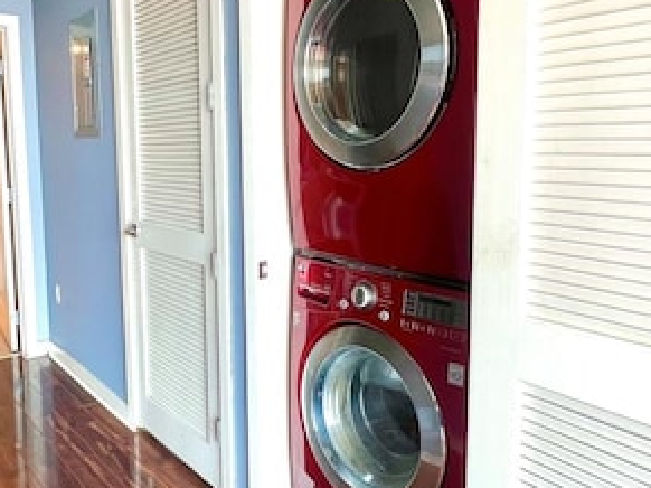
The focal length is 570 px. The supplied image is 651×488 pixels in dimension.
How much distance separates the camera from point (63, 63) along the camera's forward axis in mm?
2856

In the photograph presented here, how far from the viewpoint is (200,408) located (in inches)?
84.1

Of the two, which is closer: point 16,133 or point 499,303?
point 499,303

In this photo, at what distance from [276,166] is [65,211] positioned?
6.09 feet

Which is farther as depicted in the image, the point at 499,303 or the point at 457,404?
the point at 457,404

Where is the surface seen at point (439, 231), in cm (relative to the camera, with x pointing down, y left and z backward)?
(-3, -25, -131)

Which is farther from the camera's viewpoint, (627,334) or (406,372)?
(406,372)

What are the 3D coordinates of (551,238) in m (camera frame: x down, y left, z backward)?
(-0.01, -0.38, -0.99)

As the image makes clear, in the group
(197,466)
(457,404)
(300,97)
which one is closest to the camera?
(457,404)

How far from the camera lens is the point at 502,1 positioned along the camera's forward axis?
982mm

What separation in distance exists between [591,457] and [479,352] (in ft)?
0.81

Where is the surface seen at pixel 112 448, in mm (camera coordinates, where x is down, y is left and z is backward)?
(864, 915, -2407)

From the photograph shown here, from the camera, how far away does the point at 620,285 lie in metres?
0.91

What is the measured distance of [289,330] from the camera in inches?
69.8

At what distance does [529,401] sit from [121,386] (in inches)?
84.0

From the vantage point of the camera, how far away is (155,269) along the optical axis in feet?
7.59

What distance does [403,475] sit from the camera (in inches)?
60.3

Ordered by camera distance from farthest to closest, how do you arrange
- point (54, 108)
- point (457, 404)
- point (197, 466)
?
point (54, 108), point (197, 466), point (457, 404)

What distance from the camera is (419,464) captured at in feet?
4.64

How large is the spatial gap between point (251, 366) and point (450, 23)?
1.15m

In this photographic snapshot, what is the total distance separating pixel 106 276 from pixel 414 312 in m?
1.86

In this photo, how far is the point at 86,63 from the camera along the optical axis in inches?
104

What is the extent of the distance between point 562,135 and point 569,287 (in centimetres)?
25
